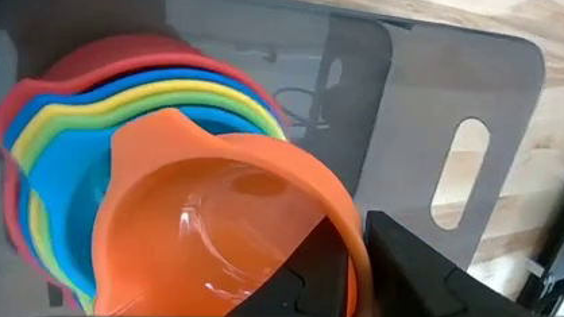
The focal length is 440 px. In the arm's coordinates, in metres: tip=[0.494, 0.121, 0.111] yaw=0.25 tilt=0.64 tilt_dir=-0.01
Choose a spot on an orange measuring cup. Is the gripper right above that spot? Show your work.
Orange measuring cup: at (217, 201)
Where the gripper would land: (191, 96)
Gap right in the image ≈ -0.026 m (measured in the arm's xy plane; from this camera angle, the point appears right of the landing spot)
Gap up in the image ≈ 0.006 m (measured in the arm's xy plane; from this camera angle, the point appears below the landing spot)
Image right, in the arm's axes = (cos(yaw), sin(yaw)) = (cos(0.25), sin(0.25)) = (0.969, 0.247)
Image up, in the arm's axes = (-sin(yaw), cos(yaw)) = (-0.247, 0.969)
Move = gap right · image right + gap up · image up = -0.026 · (0.969, 0.247) + 0.006 · (-0.247, 0.969) = (-0.027, -0.001) m
New position = tip + move = (0.494, 0.121) + (-0.027, -0.001) = (0.467, 0.120) m
Length of the move = √((-0.027)² + (-0.001)²) = 0.027 m
Lined up (within 0.02 m)? 0.027 ≥ 0.02, so no
